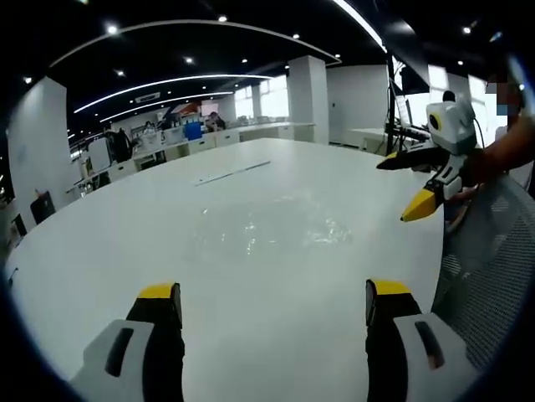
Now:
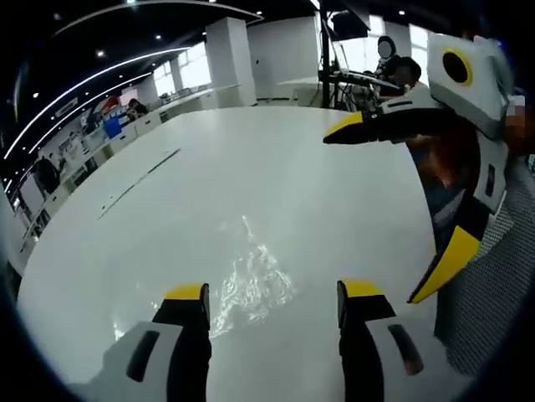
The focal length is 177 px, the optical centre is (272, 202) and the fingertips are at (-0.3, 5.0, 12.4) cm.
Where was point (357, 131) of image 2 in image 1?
[394, 162]
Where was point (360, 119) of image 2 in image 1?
[395, 155]
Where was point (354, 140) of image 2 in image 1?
[392, 168]
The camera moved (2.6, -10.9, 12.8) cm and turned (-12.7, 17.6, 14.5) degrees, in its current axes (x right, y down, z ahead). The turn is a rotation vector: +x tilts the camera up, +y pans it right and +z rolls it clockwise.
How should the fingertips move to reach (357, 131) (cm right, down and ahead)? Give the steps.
Match in image 1: (394, 162)
Lens distortion: too large to triangulate
Depth ≈ 14.8 cm
Right of the camera ≈ 8.3 cm
Down from the camera ≈ -6.9 cm
From the fingertips = (right, down, depth) - fingertips = (8.3, -6.9, 14.8) - (-0.3, 5.0, 12.4) = (8.6, -11.9, 2.4) cm
Between the fingers? no
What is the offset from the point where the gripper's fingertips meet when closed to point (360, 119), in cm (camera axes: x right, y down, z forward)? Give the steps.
Match in image 1: (395, 155)
Lens distortion: too large to triangulate
Depth ≈ 14.3 cm
Right of the camera ≈ 8.6 cm
Down from the camera ≈ -8.0 cm
From the fingertips = (right, down, depth) - fingertips = (8.6, -8.0, 14.3) - (-0.3, 5.0, 12.4) = (8.9, -13.0, 1.9) cm
Between the fingers? no
